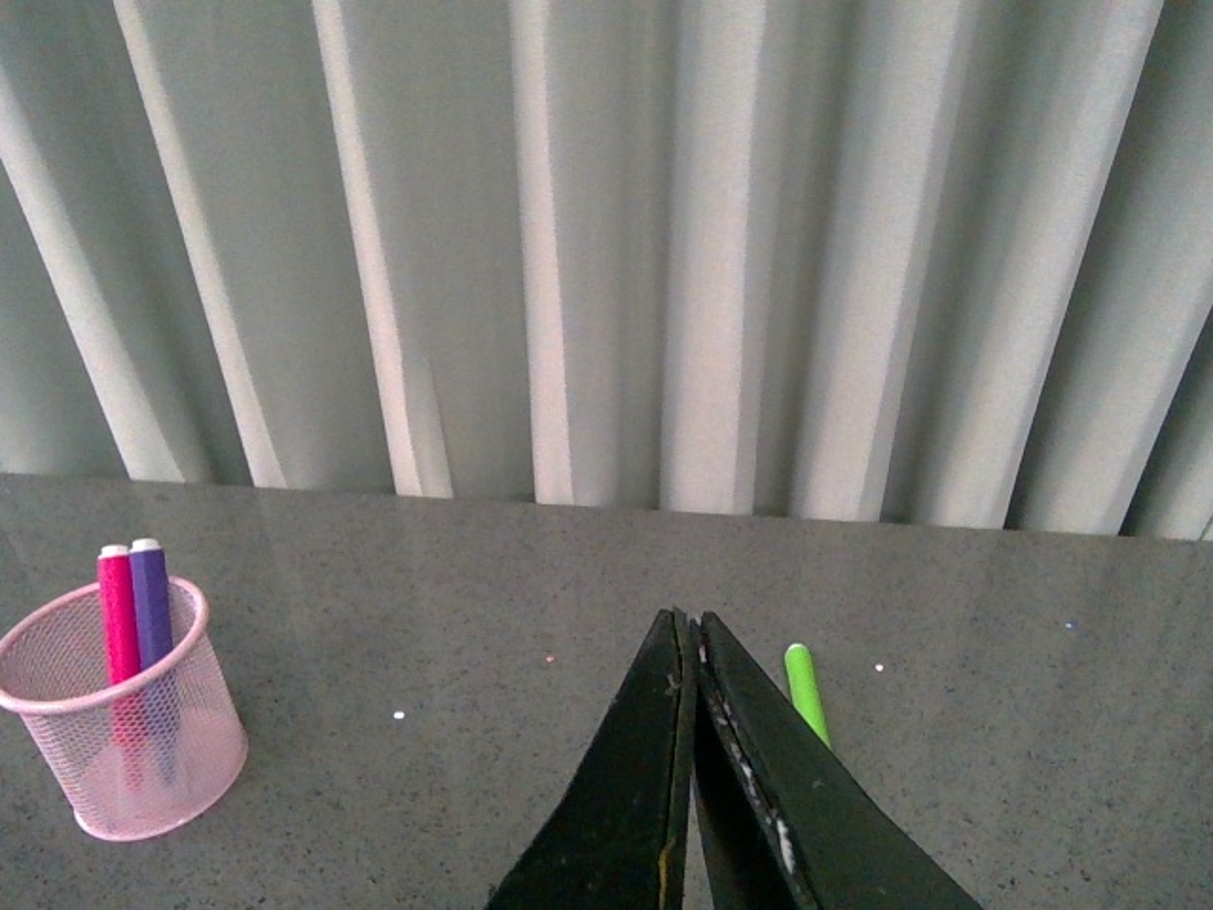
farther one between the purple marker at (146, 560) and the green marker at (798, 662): green marker
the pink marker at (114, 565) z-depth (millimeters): 364
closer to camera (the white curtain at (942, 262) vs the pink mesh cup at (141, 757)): pink mesh cup
